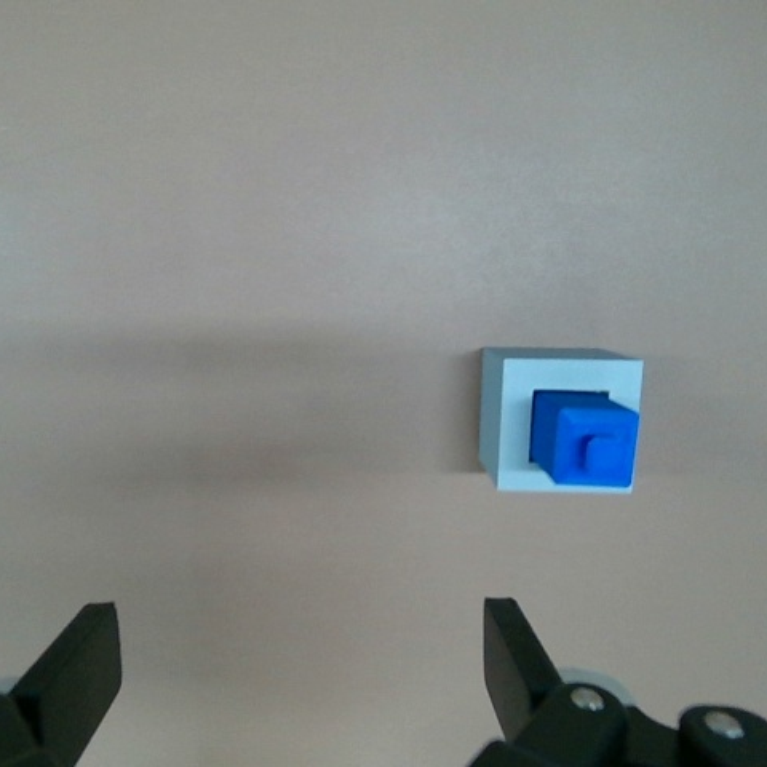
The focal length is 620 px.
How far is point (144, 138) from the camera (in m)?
0.469
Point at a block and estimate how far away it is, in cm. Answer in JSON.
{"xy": [582, 432], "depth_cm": 35.2}
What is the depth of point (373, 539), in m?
0.512
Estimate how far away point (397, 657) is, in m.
0.528
